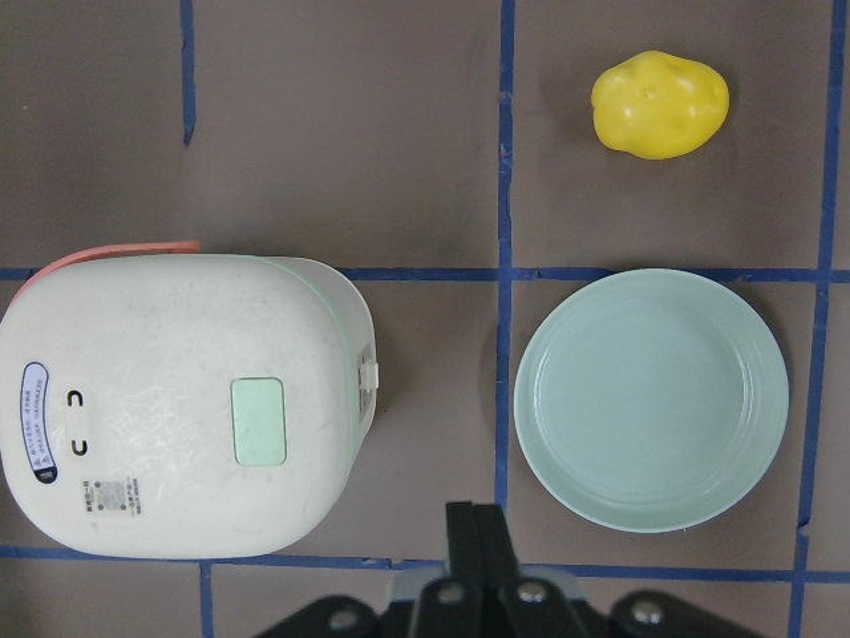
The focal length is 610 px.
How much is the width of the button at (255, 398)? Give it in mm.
26
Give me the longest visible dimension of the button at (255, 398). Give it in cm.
4.5
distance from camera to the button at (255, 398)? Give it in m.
0.304
